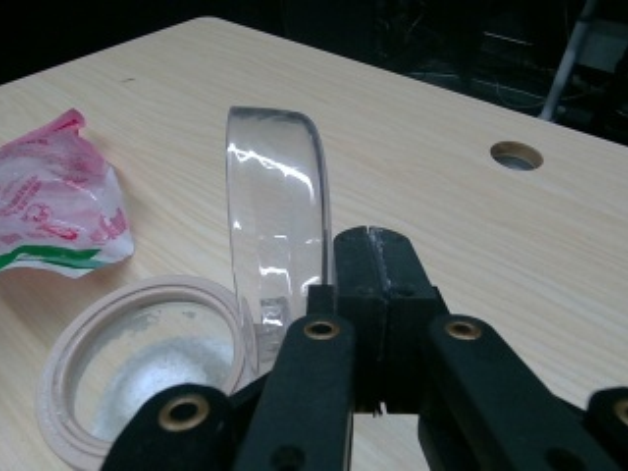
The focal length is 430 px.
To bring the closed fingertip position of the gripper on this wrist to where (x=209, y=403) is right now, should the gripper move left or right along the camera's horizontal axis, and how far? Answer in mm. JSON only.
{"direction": "left", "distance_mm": 28}

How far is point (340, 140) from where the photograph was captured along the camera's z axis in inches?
16.85

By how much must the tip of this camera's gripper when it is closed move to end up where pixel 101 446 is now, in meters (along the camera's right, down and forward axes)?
(-0.083, 0.062, 0.029)

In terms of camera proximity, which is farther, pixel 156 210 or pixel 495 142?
pixel 495 142

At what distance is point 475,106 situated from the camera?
1.551 feet

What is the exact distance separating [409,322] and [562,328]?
241mm

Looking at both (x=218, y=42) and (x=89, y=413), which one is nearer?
(x=89, y=413)

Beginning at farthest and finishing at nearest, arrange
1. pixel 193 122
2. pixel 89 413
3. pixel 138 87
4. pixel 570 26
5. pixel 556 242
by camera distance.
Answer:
pixel 570 26 → pixel 138 87 → pixel 193 122 → pixel 556 242 → pixel 89 413

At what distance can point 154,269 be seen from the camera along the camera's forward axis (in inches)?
12.34

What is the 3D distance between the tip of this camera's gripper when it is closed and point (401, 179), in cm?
28.3

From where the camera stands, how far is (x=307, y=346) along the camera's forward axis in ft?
0.221

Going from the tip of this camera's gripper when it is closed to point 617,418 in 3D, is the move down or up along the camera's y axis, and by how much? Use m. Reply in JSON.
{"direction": "down", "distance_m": 0.017}

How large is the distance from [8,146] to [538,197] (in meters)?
0.438

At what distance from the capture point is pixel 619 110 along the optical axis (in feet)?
2.925

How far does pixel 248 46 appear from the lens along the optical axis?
0.604 metres

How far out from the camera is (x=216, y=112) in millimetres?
472

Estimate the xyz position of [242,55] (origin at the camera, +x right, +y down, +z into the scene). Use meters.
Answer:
(-0.096, -0.243, 0.579)

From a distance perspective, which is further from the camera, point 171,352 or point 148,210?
point 148,210

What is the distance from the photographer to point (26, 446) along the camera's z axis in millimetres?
229

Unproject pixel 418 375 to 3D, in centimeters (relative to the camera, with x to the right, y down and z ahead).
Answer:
(2.0, 2.6, 7.9)

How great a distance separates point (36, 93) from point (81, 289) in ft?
1.102

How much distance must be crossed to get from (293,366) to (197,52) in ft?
2.017

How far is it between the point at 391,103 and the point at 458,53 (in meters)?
1.407

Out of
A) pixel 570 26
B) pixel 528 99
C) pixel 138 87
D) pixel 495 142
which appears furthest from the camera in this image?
pixel 528 99

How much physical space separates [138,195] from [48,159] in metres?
0.071

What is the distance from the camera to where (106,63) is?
0.568 meters

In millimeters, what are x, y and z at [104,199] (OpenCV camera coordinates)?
(-154, -27, 320)
